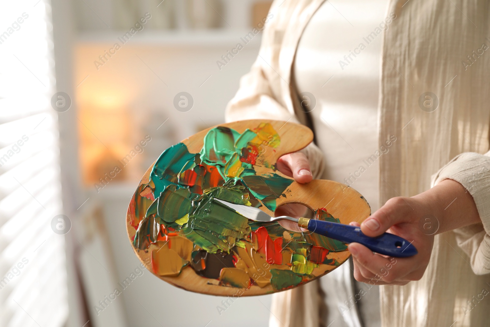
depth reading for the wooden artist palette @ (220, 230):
18.8 in
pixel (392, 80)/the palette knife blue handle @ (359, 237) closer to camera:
the palette knife blue handle @ (359, 237)
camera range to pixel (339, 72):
24.7 in
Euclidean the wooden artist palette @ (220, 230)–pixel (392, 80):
11.5 in
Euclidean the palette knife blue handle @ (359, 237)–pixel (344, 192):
3.2 in
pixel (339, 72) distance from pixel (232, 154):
7.9 in
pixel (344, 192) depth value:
20.2 in
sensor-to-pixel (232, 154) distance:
22.6 in
